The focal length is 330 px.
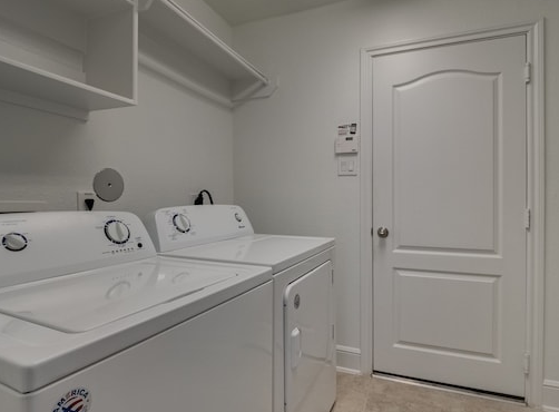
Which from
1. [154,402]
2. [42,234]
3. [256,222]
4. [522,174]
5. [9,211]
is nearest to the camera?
[154,402]

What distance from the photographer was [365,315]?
2.05 m

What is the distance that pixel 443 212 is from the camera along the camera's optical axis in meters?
1.87

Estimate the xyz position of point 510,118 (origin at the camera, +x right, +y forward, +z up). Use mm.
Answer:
(1259, 1728, 473)

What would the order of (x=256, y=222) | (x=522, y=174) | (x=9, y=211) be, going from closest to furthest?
(x=9, y=211) < (x=522, y=174) < (x=256, y=222)

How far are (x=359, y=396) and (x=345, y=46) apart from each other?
2.15 metres

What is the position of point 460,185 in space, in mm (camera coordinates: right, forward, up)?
(1048, 1835, 117)

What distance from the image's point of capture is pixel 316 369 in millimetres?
1430

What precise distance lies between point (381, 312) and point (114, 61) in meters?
1.93

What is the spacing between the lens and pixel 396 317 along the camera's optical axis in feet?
6.53

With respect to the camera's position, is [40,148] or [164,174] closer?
[40,148]

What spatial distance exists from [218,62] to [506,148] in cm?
177

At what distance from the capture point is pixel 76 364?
0.51 metres

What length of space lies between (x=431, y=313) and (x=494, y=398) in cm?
55

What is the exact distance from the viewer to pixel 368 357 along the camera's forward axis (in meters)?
2.04

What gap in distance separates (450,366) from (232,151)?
6.62 feet

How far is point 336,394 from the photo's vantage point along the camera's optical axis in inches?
72.2

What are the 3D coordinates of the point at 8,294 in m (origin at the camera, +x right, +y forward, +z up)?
(-0.63, 0.80, -0.21)

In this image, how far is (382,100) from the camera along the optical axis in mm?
2035

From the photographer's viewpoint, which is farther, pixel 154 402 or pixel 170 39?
pixel 170 39

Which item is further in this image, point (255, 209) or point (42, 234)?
point (255, 209)

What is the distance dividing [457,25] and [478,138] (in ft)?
2.20

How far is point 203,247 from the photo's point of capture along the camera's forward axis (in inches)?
57.6
